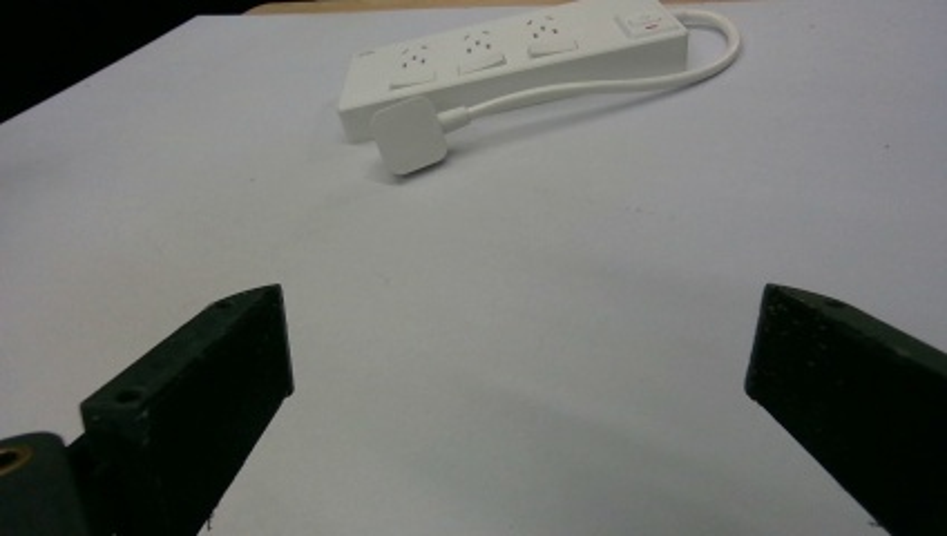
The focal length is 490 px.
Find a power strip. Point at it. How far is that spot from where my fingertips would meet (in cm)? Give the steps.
Where the fingertips would meet: at (511, 296), depth ≈ 11.2 cm
Power strip: at (586, 39), depth ≈ 29.6 cm
Ahead = object depth - fingertip depth = 29.6 - 11.2 = 18.4 cm
Right of the fingertips ≈ 6.1 cm
Down from the fingertips ≈ -14.6 cm
Distance = √(ahead² + right² + down²) = √(18.4² + 6.1² + (-14.6)²) = 24.3 cm
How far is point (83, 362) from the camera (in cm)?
22.4
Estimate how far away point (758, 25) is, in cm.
31.4
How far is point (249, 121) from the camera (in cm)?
37.3
